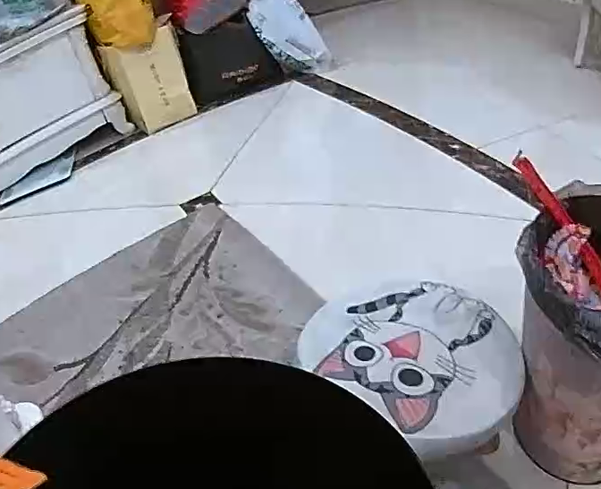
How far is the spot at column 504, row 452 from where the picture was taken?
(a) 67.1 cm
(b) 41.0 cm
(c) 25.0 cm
(a) 67.1 cm
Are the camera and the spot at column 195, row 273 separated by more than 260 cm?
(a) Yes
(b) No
(b) No
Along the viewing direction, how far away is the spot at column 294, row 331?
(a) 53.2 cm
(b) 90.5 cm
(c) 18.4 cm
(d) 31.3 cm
(b) 90.5 cm
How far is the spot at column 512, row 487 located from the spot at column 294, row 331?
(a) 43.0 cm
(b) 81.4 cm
(a) 43.0 cm
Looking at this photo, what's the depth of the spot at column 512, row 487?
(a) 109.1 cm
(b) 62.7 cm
(b) 62.7 cm
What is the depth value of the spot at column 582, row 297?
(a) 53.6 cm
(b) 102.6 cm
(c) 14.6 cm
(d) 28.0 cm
(a) 53.6 cm
